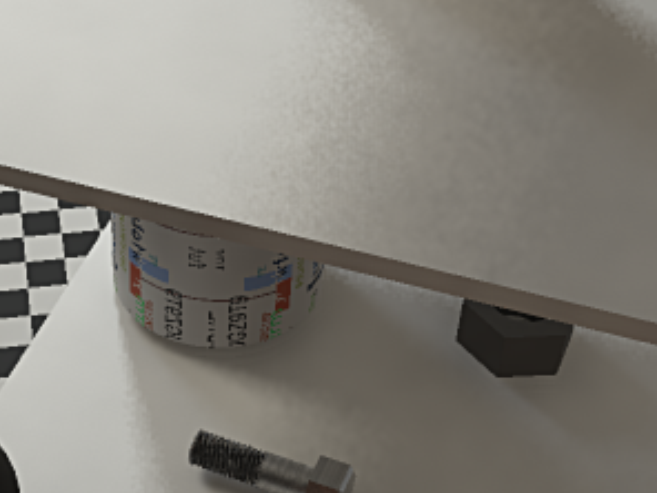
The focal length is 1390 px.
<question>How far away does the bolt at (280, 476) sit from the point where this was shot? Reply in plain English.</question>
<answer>In this image, the depth of the bolt at (280, 476) is roughly 44.6 centimeters.</answer>
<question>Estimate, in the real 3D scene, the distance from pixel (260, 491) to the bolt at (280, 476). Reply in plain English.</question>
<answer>The distance from pixel (260, 491) to the bolt at (280, 476) is 1.6 centimeters.</answer>
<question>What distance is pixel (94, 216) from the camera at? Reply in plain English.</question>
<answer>The estimated depth of pixel (94, 216) from the camera is 56.5 centimeters.</answer>
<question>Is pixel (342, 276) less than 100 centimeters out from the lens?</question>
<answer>yes</answer>
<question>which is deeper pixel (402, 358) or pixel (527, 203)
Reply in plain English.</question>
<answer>Given pixel (402, 358) and pixel (527, 203), the farther one from the lens is pixel (402, 358).</answer>
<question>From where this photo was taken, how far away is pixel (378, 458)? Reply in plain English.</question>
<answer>The distance from the camera to pixel (378, 458) is 47.3 centimeters.</answer>
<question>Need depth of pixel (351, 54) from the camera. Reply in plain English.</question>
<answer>The distance from the camera to pixel (351, 54) is 39.1 centimeters.</answer>
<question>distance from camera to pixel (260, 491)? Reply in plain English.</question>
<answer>Relative to the camera, pixel (260, 491) sits at a depth of 45.9 centimeters.</answer>
